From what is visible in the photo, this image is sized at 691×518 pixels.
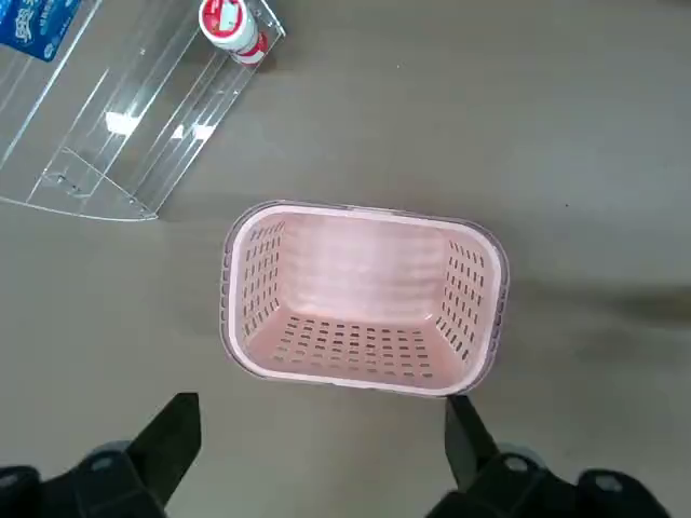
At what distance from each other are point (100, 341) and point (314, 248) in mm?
370

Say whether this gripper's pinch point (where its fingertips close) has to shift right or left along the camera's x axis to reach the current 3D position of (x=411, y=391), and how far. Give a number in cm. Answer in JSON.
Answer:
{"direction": "right", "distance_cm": 8.0}

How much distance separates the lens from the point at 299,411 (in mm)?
664

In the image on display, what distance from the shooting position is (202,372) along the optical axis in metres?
0.66

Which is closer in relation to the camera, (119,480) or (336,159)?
(119,480)

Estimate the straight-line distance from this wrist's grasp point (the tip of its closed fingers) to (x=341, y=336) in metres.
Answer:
0.42

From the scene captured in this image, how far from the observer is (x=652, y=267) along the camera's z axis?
1.972 ft

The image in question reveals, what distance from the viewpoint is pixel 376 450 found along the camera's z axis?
673 mm

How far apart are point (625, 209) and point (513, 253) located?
0.544ft

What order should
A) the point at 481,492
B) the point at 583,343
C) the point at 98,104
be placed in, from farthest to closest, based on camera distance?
the point at 583,343 > the point at 98,104 > the point at 481,492

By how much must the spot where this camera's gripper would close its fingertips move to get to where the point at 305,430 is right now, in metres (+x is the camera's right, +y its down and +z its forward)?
(-0.060, 0.214, 0.514)

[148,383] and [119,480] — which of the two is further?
[148,383]

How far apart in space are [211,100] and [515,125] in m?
0.42

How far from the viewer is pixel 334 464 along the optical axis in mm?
681

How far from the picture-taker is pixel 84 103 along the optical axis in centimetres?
57.2

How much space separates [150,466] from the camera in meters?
0.11

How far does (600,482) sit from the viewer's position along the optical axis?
0.09m

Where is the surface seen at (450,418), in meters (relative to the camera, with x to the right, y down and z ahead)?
(0.032, 0.047, 0.129)

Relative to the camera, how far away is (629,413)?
2.125 ft

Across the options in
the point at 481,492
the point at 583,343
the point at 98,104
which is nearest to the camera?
the point at 481,492

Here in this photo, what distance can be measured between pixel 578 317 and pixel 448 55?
0.42 m

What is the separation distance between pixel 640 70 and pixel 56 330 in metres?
0.92

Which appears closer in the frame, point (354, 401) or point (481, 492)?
point (481, 492)

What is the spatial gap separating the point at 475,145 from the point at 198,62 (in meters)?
0.39

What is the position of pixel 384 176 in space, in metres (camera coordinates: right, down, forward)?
(0.053, -0.124, 0.589)

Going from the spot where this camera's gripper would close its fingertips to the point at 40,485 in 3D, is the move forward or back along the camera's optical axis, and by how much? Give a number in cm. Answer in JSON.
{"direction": "back", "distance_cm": 5.7}

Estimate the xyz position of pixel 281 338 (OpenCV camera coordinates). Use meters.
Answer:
(-0.085, 0.095, 0.542)
